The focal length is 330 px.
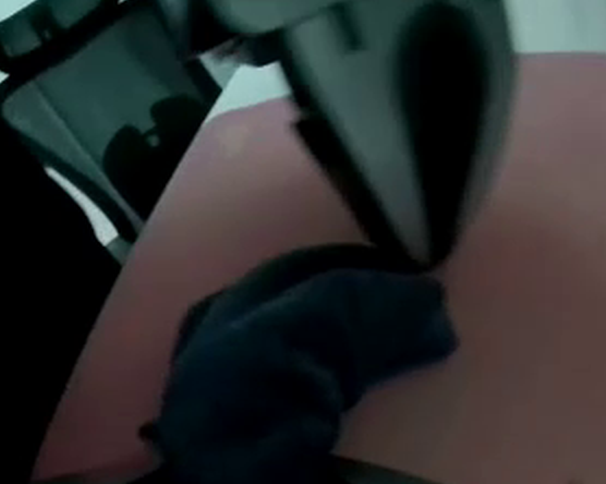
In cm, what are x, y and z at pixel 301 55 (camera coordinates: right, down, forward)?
(0.1, -4.7, 8.0)

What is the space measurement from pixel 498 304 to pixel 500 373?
3.2cm

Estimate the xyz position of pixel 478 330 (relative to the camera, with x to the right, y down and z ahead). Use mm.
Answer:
(75, 35, 129)

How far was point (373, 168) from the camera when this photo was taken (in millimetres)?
102

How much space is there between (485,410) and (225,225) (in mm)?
193

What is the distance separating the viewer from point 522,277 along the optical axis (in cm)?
13.9

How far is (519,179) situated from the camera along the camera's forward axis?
180 mm

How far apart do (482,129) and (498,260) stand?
2.60 inches

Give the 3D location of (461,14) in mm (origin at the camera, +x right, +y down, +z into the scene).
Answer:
(51, -72, 92)

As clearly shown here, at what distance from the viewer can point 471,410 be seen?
0.108 m

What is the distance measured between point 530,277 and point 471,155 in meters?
0.064

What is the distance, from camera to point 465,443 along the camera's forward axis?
0.101 m

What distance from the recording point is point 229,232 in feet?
0.745

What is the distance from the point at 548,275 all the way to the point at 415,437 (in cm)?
9.3

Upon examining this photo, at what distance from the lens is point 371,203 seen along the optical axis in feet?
0.365

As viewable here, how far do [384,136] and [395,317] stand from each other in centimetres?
6.6

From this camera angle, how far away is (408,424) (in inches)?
4.48

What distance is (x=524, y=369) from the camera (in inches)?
4.37
